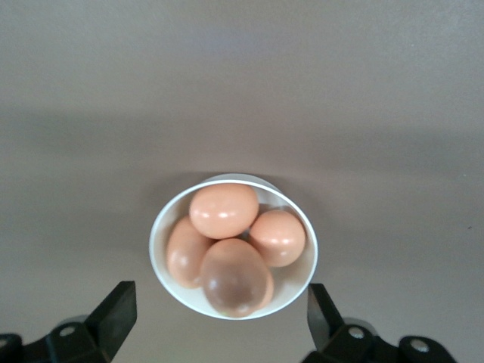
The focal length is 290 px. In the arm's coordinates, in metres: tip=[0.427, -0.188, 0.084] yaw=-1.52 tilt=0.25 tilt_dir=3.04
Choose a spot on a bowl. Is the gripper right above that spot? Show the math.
Bowl: pixel (293, 277)
Going straight down, the gripper lands at: (228, 255)
Error right in the picture ~ 0.047 m
Error up in the picture ~ -0.039 m
Picture right, in the arm's axes = (cos(yaw), sin(yaw)) = (cos(-1.52), sin(-1.52)) = (0.051, -0.999)
Picture up, in the arm's axes = (-sin(yaw), cos(yaw)) = (0.999, 0.051)
Move = error right * picture right + error up * picture up = 0.047 * (0.051, -0.999) + (-0.039) * (0.999, 0.051) = (-0.037, -0.049) m
Goal = tip + move = (0.427, -0.188) + (-0.037, -0.049) = (0.390, -0.237) m
Length of the move = sqrt((-0.037)**2 + (-0.049)**2) = 0.061 m
Lined up (within 0.02 m)? 0.061 >= 0.02, so no
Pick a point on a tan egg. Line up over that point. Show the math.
Tan egg: pixel (224, 209)
Going straight down, the gripper lands at: (228, 255)
Error right in the picture ~ -0.004 m
Error up in the picture ~ 0.025 m
Picture right, in the arm's axes = (cos(yaw), sin(yaw)) = (cos(-1.52), sin(-1.52)) = (0.051, -0.999)
Picture up, in the arm's axes = (-sin(yaw), cos(yaw)) = (0.999, 0.051)
Move = error right * picture right + error up * picture up = -0.004 * (0.051, -0.999) + 0.025 * (0.999, 0.051) = (0.025, 0.005) m
Goal = tip + move = (0.427, -0.188) + (0.025, 0.005) = (0.452, -0.183) m
Length of the move = sqrt(0.025**2 + 0.005**2) = 0.025 m
Lined up to begin with (within 0.02 m)? 0.025 >= 0.02, so no
